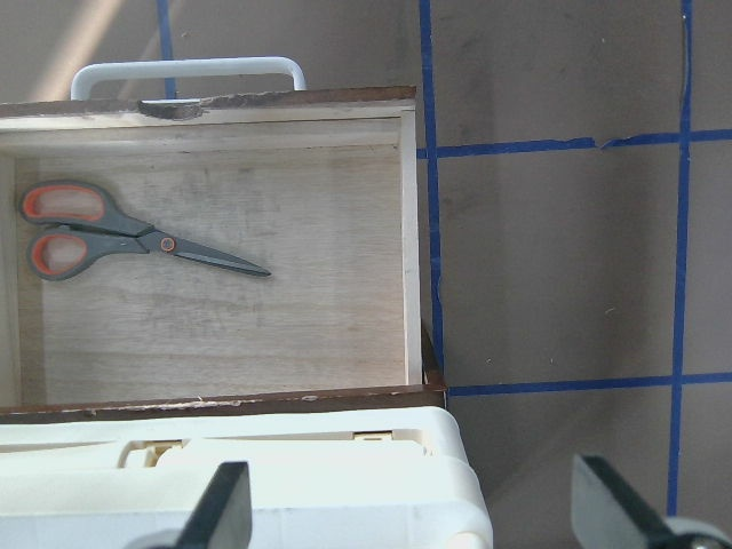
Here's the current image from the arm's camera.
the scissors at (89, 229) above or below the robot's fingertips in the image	above
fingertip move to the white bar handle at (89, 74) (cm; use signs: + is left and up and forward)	[20.6, 17.4, 22.1]
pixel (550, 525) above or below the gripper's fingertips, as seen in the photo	below
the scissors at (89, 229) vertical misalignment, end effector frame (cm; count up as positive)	6.8
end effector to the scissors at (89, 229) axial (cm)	24.3
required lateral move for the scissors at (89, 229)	left
